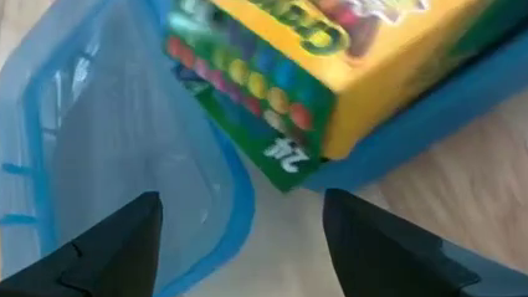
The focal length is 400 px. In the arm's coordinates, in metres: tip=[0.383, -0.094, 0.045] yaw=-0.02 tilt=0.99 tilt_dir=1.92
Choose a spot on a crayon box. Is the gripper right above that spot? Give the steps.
Crayon box: pixel (348, 11)
Going straight down, the gripper lands at: (296, 250)
Gap right in the image ~ 0.039 m
Gap up in the image ~ 0.039 m
Image right, in the arm's axes = (cos(yaw), sin(yaw)) = (cos(-0.02), sin(-0.02)) = (1.000, -0.020)
Image up, in the arm's axes = (-sin(yaw), cos(yaw)) = (0.020, 1.000)
Move = gap right * image right + gap up * image up = 0.039 * (1.000, -0.020) + 0.039 * (0.020, 1.000) = (0.040, 0.038) m
New position = tip + move = (0.383, -0.094) + (0.040, 0.038) = (0.423, -0.056) m
Distance to move = sqrt(0.040**2 + 0.038**2) = 0.055 m
Lined up (within 0.02 m)? 0.055 >= 0.02, so no
